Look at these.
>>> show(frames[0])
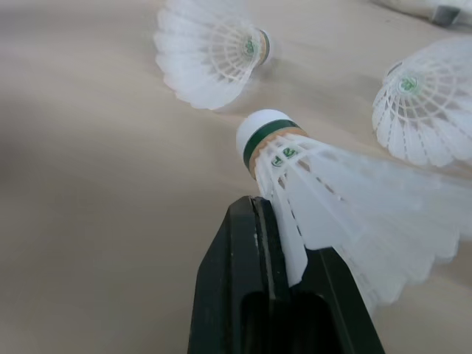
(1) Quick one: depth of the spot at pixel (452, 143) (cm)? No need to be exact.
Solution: 15 centimeters
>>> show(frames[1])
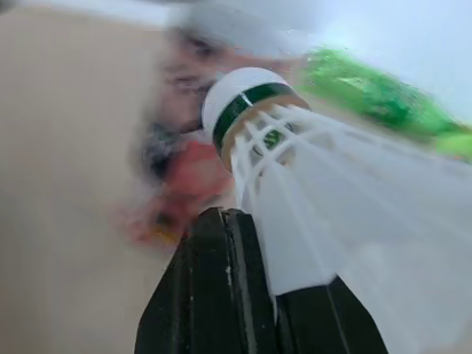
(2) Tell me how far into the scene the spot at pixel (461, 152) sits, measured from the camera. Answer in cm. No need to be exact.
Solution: 59 centimeters
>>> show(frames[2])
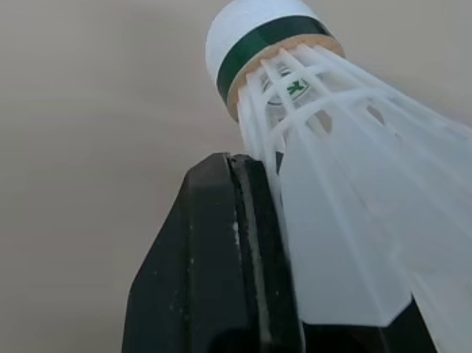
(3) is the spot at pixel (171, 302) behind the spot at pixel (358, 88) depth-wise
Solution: no
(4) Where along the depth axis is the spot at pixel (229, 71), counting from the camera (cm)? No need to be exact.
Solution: 10 centimeters
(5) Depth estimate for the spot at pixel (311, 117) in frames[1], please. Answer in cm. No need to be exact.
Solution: 10 centimeters
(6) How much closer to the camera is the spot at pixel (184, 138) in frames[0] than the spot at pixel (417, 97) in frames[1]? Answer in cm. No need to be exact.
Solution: 52 centimeters
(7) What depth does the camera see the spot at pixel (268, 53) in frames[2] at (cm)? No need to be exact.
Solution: 10 centimeters
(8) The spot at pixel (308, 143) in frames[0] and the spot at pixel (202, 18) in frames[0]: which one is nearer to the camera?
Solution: the spot at pixel (308, 143) in frames[0]
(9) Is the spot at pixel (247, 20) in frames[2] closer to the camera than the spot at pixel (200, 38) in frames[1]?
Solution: yes
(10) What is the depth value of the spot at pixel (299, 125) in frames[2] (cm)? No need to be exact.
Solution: 8 centimeters
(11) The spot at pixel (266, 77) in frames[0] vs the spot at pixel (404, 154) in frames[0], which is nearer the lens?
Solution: the spot at pixel (404, 154) in frames[0]
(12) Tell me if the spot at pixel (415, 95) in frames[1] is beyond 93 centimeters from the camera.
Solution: no
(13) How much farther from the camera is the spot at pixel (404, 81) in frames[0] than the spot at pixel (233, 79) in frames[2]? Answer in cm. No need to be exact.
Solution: 7 centimeters
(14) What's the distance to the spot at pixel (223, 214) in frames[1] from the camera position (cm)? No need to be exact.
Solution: 8 centimeters
